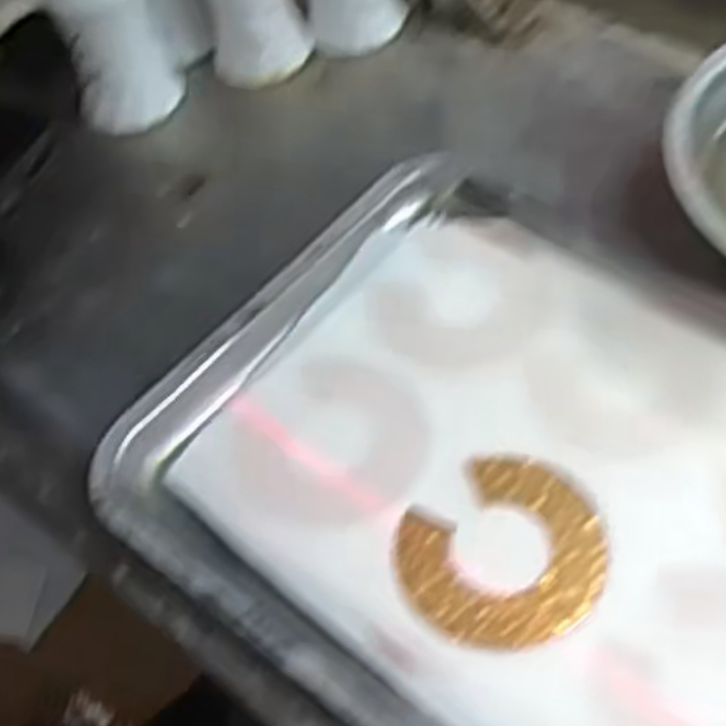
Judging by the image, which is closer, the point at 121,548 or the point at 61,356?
the point at 121,548

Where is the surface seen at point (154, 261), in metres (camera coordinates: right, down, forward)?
(-0.111, -0.055, 0.573)

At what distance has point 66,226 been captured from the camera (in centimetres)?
58.4

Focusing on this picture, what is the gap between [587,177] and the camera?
53.9cm

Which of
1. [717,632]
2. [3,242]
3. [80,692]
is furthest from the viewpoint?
[80,692]

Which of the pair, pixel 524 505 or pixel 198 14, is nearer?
pixel 524 505

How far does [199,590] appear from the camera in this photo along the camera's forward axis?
0.421 metres

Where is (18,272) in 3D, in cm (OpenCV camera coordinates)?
(-17.9, -4.8, 56.3)

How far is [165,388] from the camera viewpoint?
0.481 meters

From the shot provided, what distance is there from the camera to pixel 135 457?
1.524 feet

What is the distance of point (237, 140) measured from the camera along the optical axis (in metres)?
0.624

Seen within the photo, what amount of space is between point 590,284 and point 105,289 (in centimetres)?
25.0

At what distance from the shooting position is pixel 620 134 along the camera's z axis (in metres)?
0.563

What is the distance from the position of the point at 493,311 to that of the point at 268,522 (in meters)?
0.147

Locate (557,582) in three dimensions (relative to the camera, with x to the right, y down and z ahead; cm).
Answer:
(7.8, 8.7, 42.1)

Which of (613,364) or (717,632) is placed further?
(613,364)

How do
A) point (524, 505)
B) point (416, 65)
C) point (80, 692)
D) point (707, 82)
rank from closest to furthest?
point (524, 505), point (707, 82), point (416, 65), point (80, 692)

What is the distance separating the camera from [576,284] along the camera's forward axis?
0.498 metres

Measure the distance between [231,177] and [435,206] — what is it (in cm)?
13.5

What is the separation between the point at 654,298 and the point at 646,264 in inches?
0.82

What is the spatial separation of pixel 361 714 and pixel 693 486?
0.536 feet

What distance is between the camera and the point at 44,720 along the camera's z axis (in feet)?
3.488

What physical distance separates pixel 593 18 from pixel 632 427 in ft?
1.102
